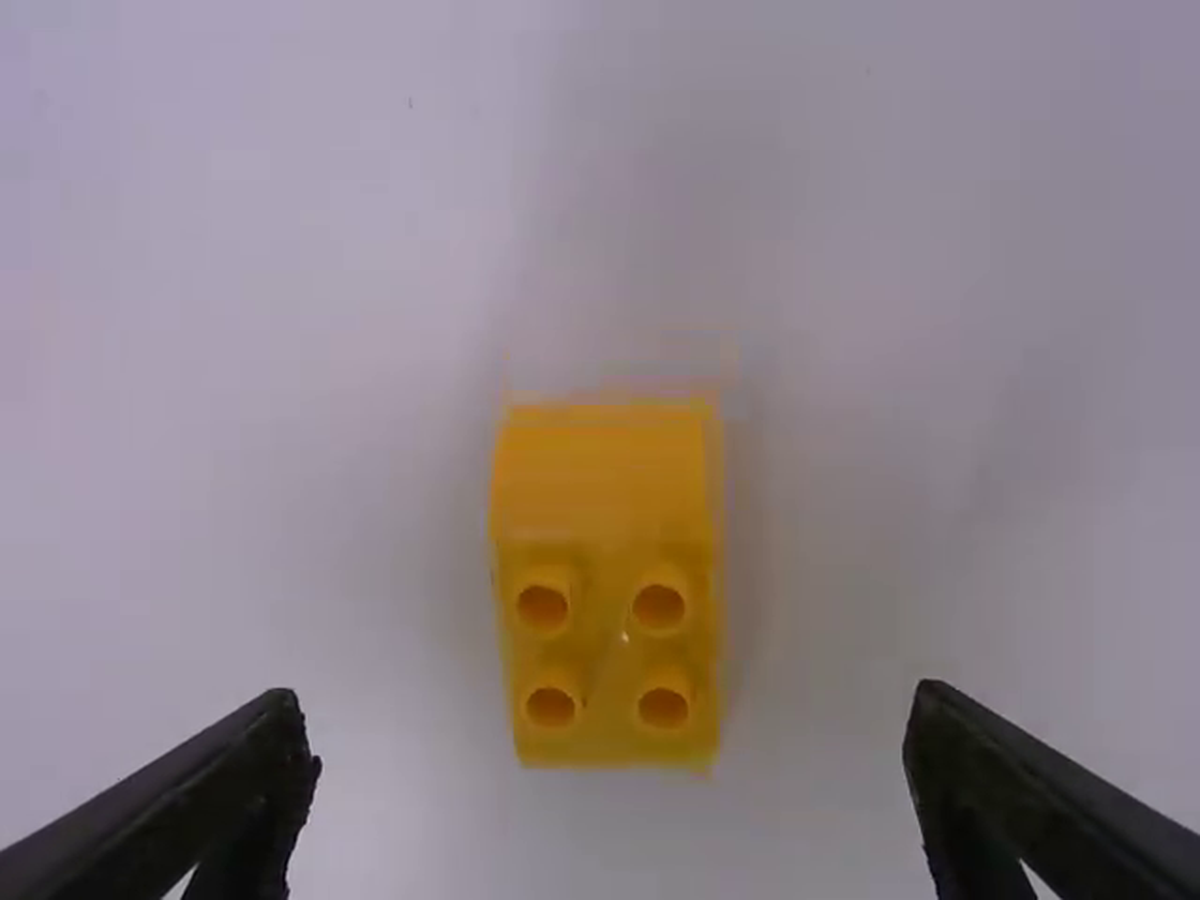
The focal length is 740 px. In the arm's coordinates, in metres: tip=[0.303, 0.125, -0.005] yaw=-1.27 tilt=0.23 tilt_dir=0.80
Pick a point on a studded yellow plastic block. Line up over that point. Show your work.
Studded yellow plastic block: pixel (610, 507)
Where the gripper would land: (614, 692)
Offset right in the image ≈ -0.001 m
Offset up in the image ≈ 0.027 m
Image right, in the arm's axes = (cos(yaw), sin(yaw)) = (cos(-1.27), sin(-1.27)) = (0.296, -0.955)
Image up, in the arm's axes = (-sin(yaw), cos(yaw)) = (0.955, 0.296)
Move = offset right × image right + offset up × image up = -0.001 × (0.296, -0.955) + 0.027 × (0.955, 0.296) = (0.025, 0.009) m
New position = tip + move = (0.303, 0.125) + (0.025, 0.009) = (0.328, 0.134) m
Distance to move = √(0.025² + 0.009²) = 0.027 m
Lined up to begin with (within 0.02 m)? 0.027 ≥ 0.02, so no
